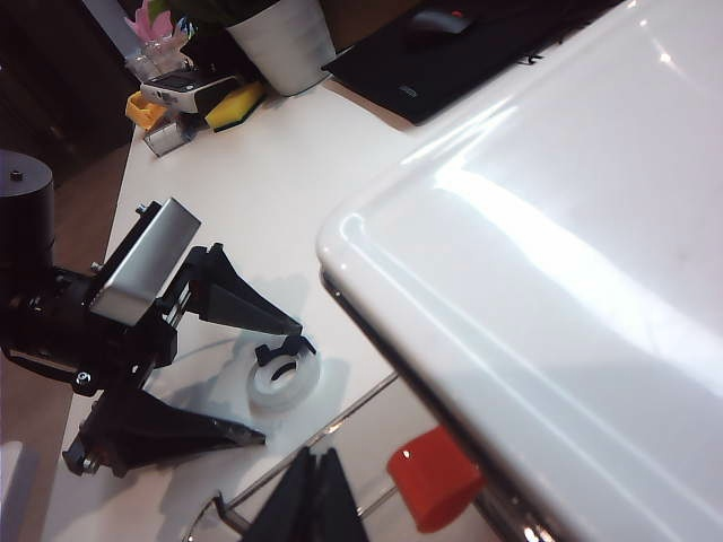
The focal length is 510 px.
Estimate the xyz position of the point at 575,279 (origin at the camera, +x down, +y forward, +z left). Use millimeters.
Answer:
(2, 86, -35)

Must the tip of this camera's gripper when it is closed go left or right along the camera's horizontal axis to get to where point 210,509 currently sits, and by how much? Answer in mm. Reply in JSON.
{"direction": "left", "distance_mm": 81}

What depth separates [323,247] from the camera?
129 mm

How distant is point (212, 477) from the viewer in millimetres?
313

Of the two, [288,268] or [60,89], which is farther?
[60,89]

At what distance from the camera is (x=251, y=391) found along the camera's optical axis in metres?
0.346

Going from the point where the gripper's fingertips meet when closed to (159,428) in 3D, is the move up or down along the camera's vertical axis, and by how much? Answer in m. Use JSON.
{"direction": "down", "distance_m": 0.052}

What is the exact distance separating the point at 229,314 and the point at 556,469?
0.308 meters

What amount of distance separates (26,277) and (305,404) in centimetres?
17.0

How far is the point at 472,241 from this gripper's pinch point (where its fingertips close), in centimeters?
5.4

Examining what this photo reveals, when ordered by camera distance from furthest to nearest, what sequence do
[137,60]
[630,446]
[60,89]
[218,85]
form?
[60,89] > [137,60] > [218,85] > [630,446]

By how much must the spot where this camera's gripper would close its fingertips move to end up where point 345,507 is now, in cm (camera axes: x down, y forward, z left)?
(0.0, -1.6, -0.5)

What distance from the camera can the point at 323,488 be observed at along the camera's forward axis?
0.085 metres

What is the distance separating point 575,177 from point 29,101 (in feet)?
13.688

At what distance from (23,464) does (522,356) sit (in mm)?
510

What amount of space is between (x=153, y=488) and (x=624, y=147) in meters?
0.336

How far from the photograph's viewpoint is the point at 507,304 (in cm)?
8.9

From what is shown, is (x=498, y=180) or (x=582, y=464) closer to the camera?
(x=582, y=464)

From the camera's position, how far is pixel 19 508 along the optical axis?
402 millimetres

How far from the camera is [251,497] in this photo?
286 millimetres

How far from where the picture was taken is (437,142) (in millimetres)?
143

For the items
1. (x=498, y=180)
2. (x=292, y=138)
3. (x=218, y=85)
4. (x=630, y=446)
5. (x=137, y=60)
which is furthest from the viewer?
(x=137, y=60)

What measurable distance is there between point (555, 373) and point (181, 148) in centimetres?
97.6

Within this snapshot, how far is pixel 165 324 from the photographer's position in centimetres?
32.9

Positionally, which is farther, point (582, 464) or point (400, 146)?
point (400, 146)

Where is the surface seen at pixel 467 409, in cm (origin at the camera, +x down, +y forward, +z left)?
(2.1, 7.9, -1.5)

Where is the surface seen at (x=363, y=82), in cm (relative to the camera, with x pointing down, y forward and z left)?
(-24.5, 67.6, 0.6)
